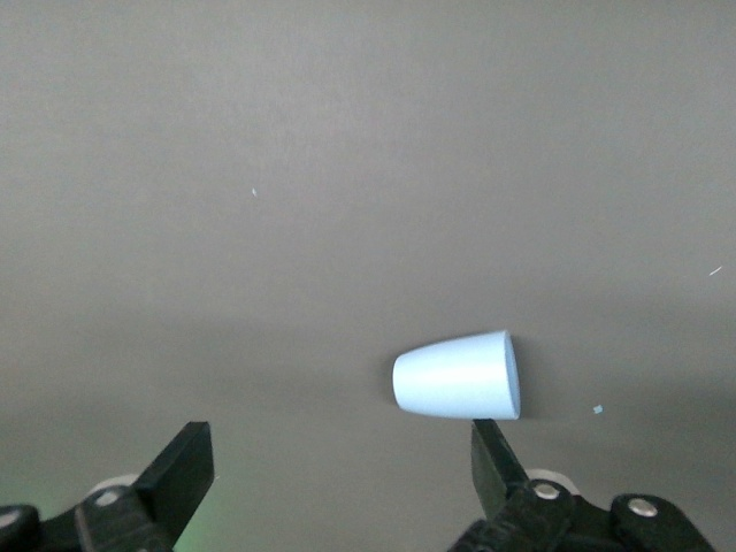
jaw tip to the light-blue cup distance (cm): 23.9
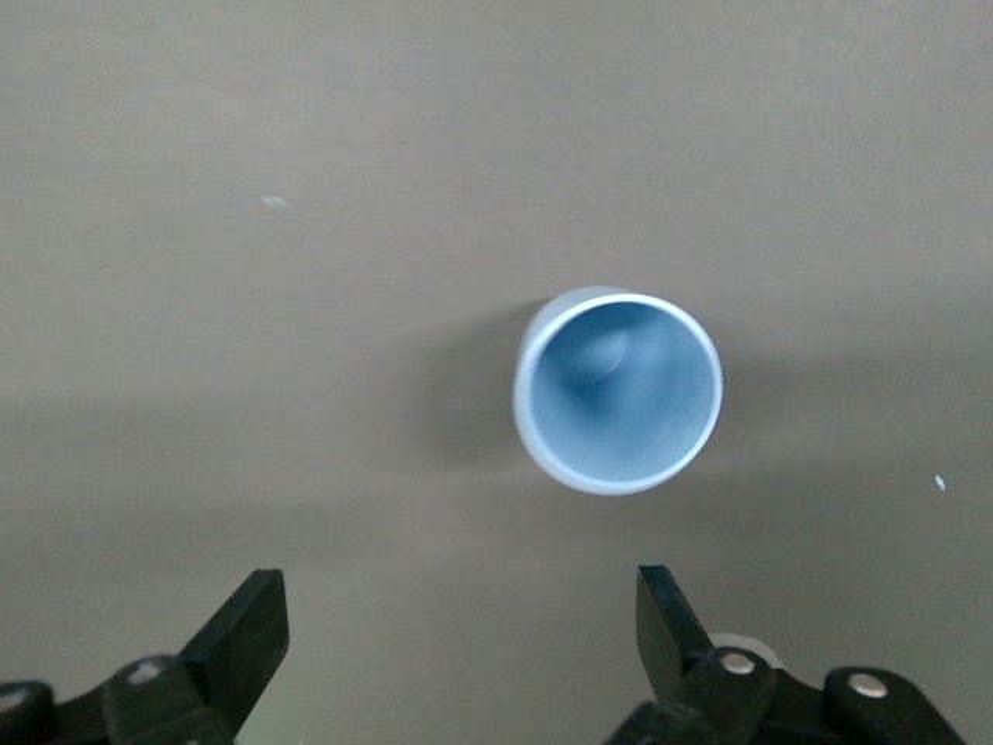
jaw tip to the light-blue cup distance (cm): 18.0
